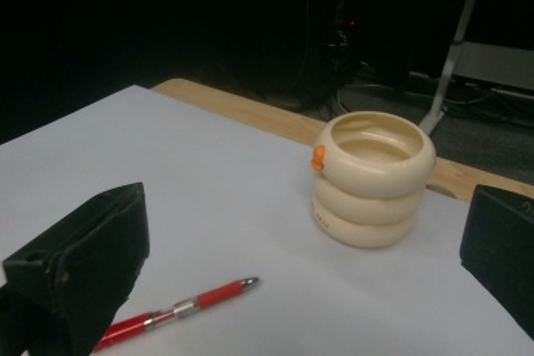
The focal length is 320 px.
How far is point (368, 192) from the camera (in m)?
0.257
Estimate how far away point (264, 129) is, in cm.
51.5
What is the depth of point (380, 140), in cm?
31.7
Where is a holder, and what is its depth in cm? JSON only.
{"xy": [373, 178], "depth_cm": 25.1}
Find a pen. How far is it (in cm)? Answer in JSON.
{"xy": [181, 307], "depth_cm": 25.9}
